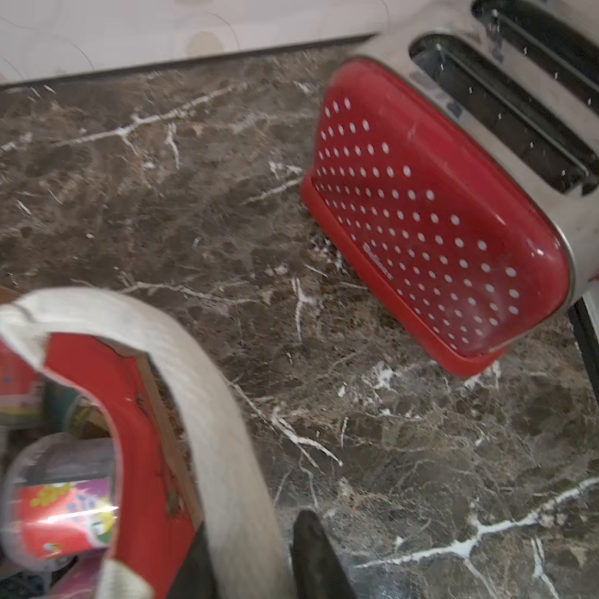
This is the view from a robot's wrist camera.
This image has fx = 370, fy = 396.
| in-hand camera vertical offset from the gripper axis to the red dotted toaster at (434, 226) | 0.027 m up. |
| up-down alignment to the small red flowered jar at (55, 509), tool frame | 0.080 m down. |
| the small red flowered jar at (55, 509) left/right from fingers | 0.109 m left. |
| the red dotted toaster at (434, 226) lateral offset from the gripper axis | 0.129 m right. |
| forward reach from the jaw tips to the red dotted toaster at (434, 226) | 0.213 m. |
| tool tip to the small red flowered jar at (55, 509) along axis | 0.068 m. |
